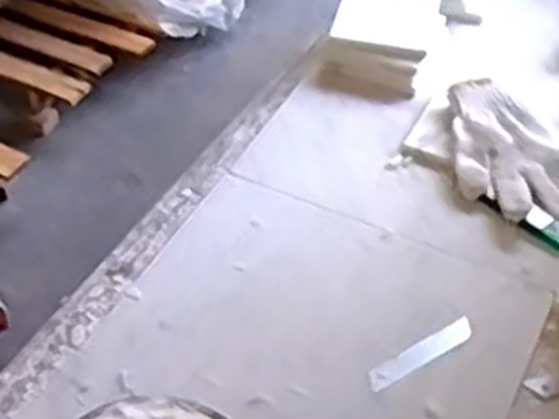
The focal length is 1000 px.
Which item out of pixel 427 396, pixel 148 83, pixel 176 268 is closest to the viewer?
pixel 427 396

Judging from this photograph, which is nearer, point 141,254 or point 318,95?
point 141,254

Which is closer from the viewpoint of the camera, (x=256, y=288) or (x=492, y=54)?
(x=256, y=288)

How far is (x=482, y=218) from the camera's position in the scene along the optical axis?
2.921 ft

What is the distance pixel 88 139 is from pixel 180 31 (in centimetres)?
39.3

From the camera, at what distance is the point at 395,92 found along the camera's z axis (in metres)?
1.010

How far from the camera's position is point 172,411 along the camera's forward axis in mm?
689

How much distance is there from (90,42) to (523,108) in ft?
5.143

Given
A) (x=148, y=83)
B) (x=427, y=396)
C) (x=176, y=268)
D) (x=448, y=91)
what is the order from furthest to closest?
(x=148, y=83) > (x=448, y=91) > (x=176, y=268) > (x=427, y=396)

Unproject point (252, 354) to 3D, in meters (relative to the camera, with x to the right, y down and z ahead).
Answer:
(-0.021, 0.111, 0.769)

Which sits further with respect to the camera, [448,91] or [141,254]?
[448,91]

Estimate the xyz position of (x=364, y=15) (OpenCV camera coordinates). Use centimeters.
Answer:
(9.0, -20.5, 105.1)

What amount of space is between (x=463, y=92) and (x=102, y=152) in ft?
4.741

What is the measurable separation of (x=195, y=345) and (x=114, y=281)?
0.349 feet

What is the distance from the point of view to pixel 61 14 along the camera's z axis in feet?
8.096

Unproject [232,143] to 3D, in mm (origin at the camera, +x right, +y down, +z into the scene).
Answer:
(-46, -64, 966)

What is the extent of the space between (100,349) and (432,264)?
0.941ft

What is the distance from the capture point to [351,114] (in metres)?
0.995

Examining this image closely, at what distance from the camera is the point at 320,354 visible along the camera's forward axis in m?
0.776

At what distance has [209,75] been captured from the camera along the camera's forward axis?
243.0cm

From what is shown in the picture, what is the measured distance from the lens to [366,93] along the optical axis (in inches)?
39.85

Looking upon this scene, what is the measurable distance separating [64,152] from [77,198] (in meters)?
0.115

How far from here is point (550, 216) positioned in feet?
2.890
